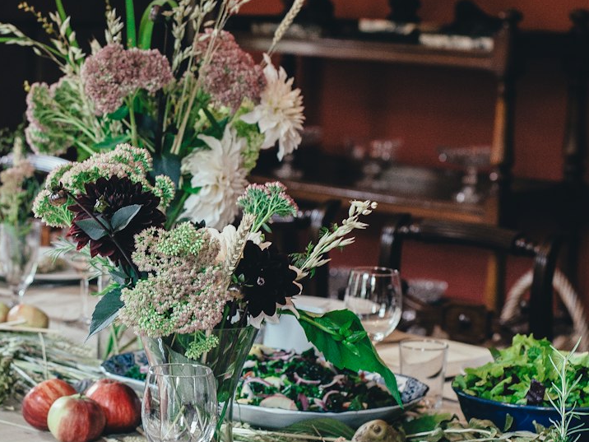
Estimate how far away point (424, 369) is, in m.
2.074
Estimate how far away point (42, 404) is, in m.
1.854
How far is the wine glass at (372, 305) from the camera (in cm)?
213.9
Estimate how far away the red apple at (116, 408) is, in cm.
183.2
